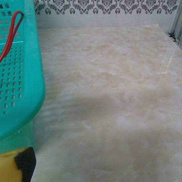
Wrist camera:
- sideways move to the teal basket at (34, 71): 5.7 cm left.
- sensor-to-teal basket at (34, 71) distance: 11.3 cm.
